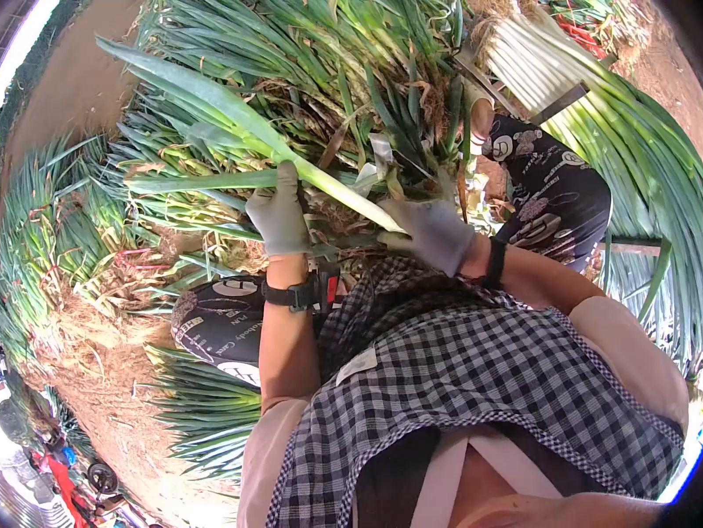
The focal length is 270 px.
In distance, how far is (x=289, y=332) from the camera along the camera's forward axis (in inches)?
13.24

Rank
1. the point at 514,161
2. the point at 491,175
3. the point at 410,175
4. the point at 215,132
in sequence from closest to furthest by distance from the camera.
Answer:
the point at 215,132, the point at 514,161, the point at 410,175, the point at 491,175

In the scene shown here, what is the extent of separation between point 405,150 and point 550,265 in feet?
1.378

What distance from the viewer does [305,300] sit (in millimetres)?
344

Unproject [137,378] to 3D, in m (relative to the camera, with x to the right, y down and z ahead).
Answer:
(-1.063, 0.582, 0.944)

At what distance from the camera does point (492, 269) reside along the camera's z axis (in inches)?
15.05

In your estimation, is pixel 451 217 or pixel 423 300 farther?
pixel 423 300

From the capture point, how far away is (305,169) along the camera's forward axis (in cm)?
31.8

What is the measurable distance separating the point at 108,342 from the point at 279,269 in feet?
4.647

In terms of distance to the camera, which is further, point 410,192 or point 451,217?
point 410,192

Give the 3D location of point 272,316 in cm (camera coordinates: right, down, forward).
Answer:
(-10.3, 6.8, 33.8)

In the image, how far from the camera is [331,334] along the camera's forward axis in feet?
1.378

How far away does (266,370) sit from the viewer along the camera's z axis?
13.42 inches

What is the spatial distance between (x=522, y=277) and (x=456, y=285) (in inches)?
4.26

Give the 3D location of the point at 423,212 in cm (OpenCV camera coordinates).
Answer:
(8.7, -6.2, 31.5)

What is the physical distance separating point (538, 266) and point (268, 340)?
0.372 metres

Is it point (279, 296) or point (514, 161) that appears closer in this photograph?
point (279, 296)

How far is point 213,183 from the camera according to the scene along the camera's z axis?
304mm

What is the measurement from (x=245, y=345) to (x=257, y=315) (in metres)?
0.050

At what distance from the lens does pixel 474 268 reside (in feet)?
1.022

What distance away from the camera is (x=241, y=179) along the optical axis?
0.313m

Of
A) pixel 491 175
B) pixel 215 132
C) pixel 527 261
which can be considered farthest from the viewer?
pixel 491 175

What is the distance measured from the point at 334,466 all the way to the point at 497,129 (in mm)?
685
